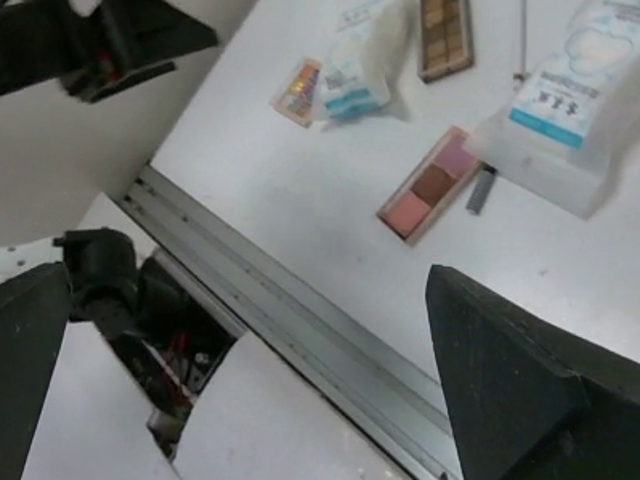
<question>Any idea how far pixel <526, 437> is from pixel <246, 119>, in millimeters? Number only.</question>
<answer>694</answer>
<question>farther from camera: pixel <358, 424> than pixel <50, 195>?</question>
<answer>no</answer>
<question>Let me know the depth of pixel <526, 437>. Give it in millimeters. Number only.</question>
<answer>96</answer>
